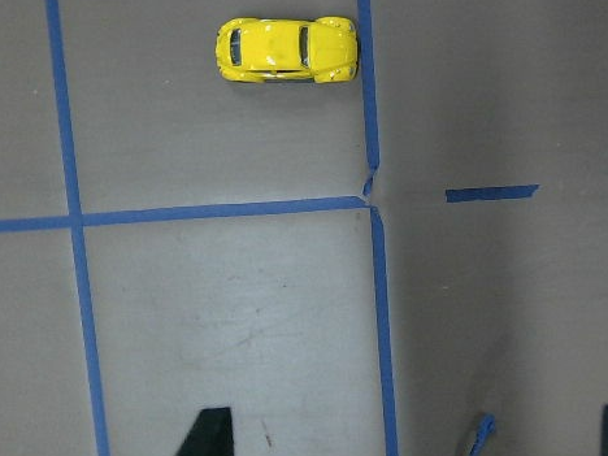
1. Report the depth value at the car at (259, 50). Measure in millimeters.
433 millimeters.
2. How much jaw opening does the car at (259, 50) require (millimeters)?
45 millimeters.
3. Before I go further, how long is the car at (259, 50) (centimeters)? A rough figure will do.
11 centimeters.
